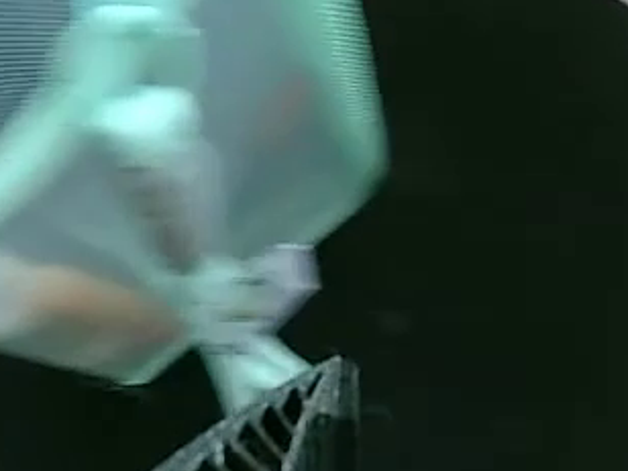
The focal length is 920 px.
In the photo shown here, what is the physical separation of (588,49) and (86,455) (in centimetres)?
30.1

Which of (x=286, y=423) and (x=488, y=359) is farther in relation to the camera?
(x=488, y=359)

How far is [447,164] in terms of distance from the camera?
1.395ft

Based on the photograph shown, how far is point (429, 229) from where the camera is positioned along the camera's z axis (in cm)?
41.1

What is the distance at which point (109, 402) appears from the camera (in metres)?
0.38

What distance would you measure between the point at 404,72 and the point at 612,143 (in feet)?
0.35

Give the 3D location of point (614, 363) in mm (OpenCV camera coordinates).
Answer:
(125, 54, 376)

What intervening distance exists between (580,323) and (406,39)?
16.8cm

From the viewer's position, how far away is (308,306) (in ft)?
1.29

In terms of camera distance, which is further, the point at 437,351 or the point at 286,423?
the point at 437,351

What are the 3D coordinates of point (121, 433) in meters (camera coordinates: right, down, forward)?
(-0.075, 0.077, 0.369)

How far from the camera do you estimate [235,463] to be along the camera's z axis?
4.50 inches

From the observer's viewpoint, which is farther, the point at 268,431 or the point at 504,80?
the point at 504,80

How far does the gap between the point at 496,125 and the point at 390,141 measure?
52 millimetres

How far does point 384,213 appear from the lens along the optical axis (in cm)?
41.6

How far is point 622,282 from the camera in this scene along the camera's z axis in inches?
15.49

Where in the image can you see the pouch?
(92, 117)

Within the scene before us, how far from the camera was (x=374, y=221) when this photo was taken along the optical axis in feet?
1.36
